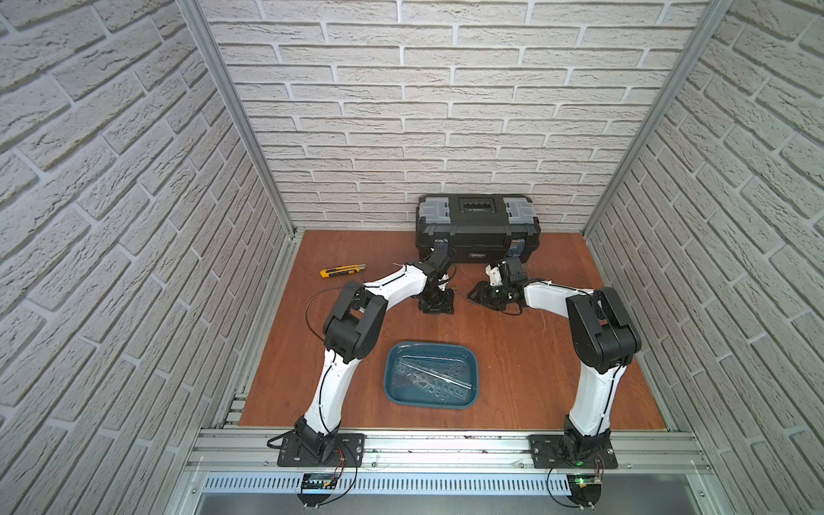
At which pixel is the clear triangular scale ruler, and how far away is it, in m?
(438, 385), 0.854 m
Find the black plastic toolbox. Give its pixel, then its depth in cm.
(498, 228), 100.7 cm
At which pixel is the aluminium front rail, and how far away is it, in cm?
(385, 452), 76.2 cm
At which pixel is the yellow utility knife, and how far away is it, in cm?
(341, 269), 110.3 cm
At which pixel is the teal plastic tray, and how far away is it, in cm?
(417, 374), 87.3 cm
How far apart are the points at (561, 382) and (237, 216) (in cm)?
104.8
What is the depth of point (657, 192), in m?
0.900
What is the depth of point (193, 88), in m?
0.736
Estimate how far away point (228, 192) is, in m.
0.873
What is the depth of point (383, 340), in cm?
94.3
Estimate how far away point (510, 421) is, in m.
0.805
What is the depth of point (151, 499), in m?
0.640
